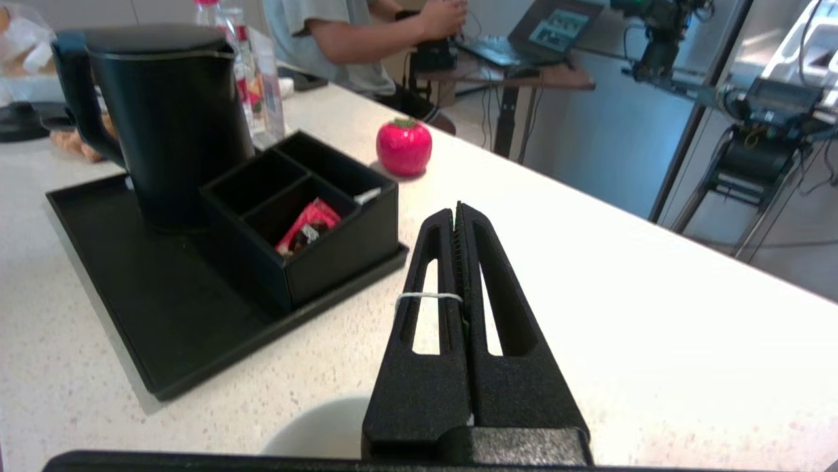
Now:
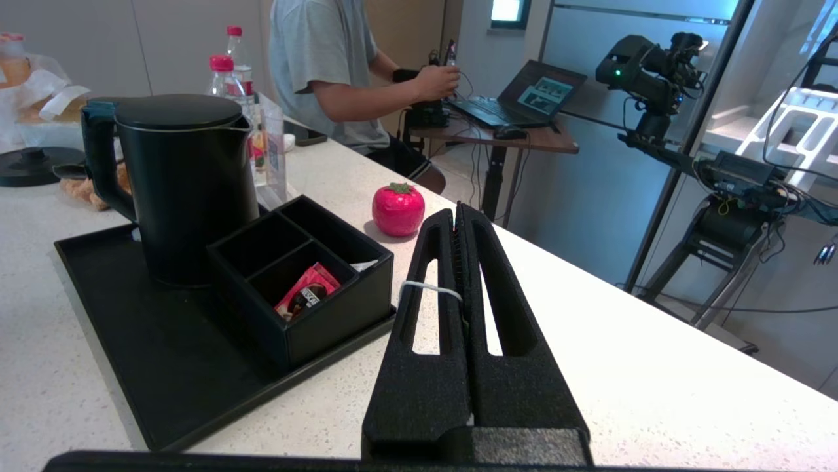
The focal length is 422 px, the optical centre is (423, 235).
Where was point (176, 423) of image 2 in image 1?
[176, 365]
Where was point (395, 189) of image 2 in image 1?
[400, 124]
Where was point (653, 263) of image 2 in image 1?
[675, 204]
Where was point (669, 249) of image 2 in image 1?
[691, 188]
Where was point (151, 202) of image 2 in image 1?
[136, 140]
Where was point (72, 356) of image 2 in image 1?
[70, 304]
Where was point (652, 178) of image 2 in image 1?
[673, 115]
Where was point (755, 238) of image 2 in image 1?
[786, 169]
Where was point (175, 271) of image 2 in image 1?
[170, 215]
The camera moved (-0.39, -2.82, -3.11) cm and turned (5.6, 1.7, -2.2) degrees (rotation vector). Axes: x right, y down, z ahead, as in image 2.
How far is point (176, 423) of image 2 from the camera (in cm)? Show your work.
Same point in image 1: (176, 365)
Lens distortion: small
With the camera's turn undone = (176, 365) rotated by (-5.6, -1.7, 2.2) degrees = (144, 404)
Shift in x = 144 - 176 = -32 px
Pixels from centre = 144 - 423 = -279 px
Depth = (focal length × move right - pixels from centre × move ahead) / shift = (422 × (-0.39) - (-279) × (-3.11)) / (-32) = (-164.58 - 867.69) / (-32) = -1032.27 / (-32) = 32.3 cm
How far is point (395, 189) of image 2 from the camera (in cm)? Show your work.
Same point in image 1: (400, 124)
Lens distortion: small
With the camera's turn undone = (400, 124) rotated by (-5.6, -1.7, 2.2) degrees = (391, 166)
Shift in y = 166 - 189 = -23 px
Pixels from centre = 166 - 235 = -69 px
Depth = (focal length × move down - pixels from centre × move ahead) / shift = (422 × (-2.82) - (-69) × (-3.11)) / (-23) = (-1190.04 - 214.59) / (-23) = -1404.63 / (-23) = 61.1 cm
